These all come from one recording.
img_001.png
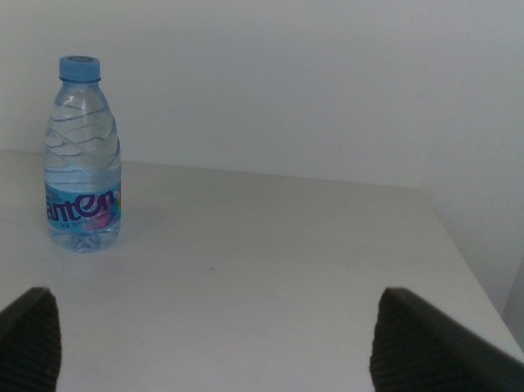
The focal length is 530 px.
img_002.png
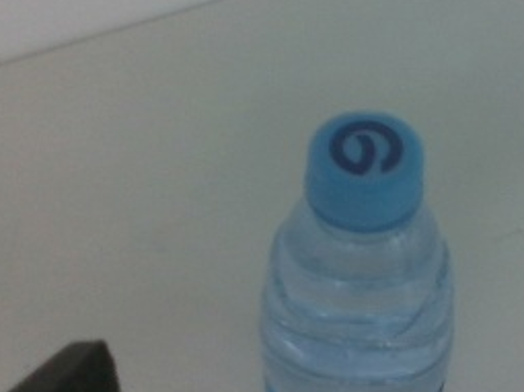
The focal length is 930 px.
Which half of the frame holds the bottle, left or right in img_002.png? Right.
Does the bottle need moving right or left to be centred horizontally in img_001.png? Right.
